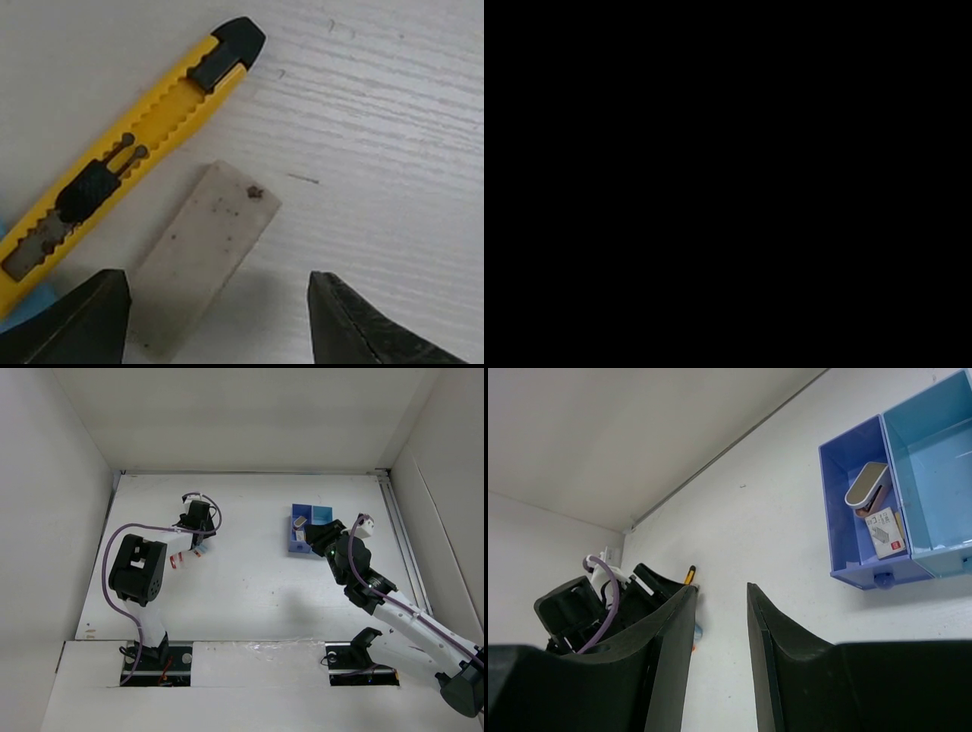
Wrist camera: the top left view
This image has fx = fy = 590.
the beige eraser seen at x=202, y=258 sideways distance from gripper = 4 mm left
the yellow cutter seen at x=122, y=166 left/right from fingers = 24 mm left
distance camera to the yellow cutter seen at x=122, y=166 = 153 mm
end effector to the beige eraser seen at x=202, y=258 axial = 14 mm
